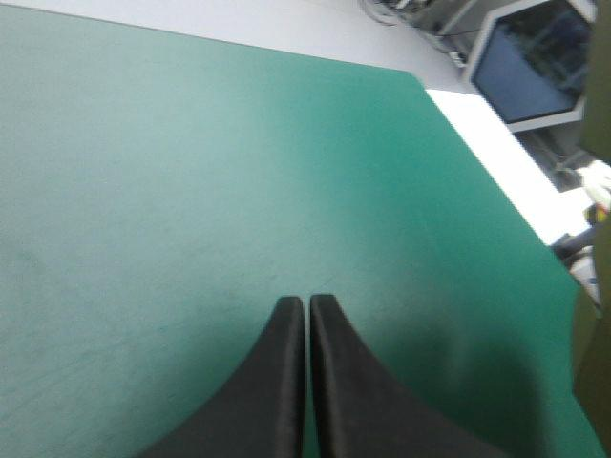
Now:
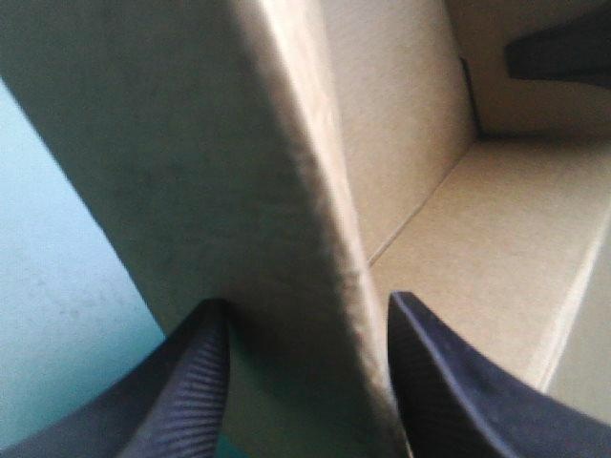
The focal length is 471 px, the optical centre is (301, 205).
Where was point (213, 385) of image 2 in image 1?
on the gripper
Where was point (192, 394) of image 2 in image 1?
on the gripper
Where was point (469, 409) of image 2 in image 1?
on the gripper
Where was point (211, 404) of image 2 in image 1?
on the gripper
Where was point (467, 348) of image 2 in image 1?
on the gripper
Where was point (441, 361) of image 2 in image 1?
on the gripper
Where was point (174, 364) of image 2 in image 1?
on the gripper
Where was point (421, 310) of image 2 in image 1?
on the gripper
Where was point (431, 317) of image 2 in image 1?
on the gripper
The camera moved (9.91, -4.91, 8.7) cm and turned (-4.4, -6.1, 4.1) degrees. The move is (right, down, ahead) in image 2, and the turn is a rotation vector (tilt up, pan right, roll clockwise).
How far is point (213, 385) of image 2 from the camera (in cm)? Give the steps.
In image 1: it moves with the camera, so can't triangulate
Estimated depth ≈ 10.1 cm
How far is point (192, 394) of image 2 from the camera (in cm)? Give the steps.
In image 1: it moves with the camera, so can't triangulate
Estimated depth ≈ 8.7 cm
